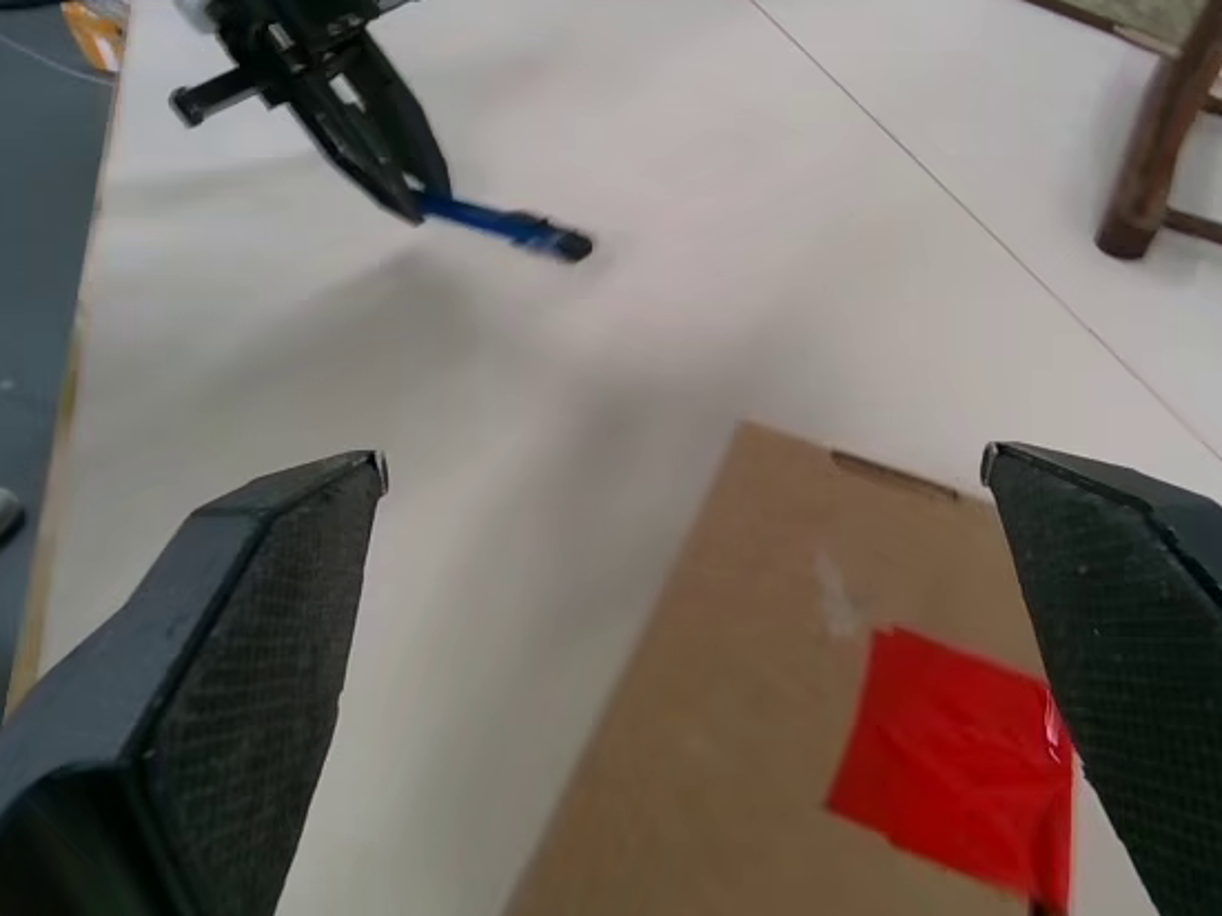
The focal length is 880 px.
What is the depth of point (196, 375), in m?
0.314
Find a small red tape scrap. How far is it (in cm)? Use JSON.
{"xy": [956, 766], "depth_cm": 17.2}
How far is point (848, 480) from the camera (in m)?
0.227
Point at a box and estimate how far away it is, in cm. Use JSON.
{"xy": [695, 828], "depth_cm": 16.2}
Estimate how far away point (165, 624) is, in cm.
6.2
